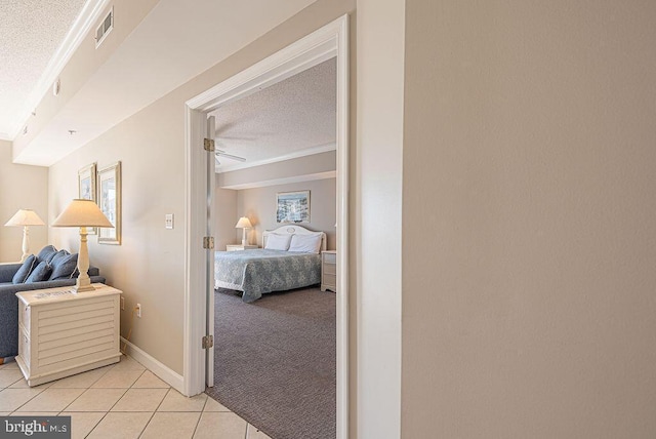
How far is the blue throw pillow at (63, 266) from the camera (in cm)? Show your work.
Edge pixels: (49, 280), (77, 254)
True size ≈ 38.1 cm
Size in pixels = √((77 - 49)² + (280 - 254)²) = 38 px
Focal length ≈ 320 px
Depth = focal length × true size / size in pixels = 320 × 38.1 / 38 = 320.8 cm
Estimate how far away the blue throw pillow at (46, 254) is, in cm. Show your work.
Edge pixels: (52, 245), (39, 262)
True size ≈ 27.5 cm
Size in pixels = √((52 - 39)² + (262 - 245)²) = 21 px
Depth = focal length × true size / size in pixels = 320 × 27.5 / 21 = 419.0 cm
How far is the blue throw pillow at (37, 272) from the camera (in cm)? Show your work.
Edge pixels: (45, 261), (25, 283)
True size ≈ 30.1 cm
Size in pixels = √((45 - 25)² + (283 - 261)²) = 30 px
Depth = focal length × true size / size in pixels = 320 × 30.1 / 30 = 321.1 cm
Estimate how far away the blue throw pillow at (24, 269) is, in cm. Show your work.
Edge pixels: (34, 255), (14, 284)
True size ≈ 40.2 cm
Size in pixels = √((34 - 14)² + (284 - 255)²) = 35 px
Depth = focal length × true size / size in pixels = 320 × 40.2 / 35 = 367.5 cm
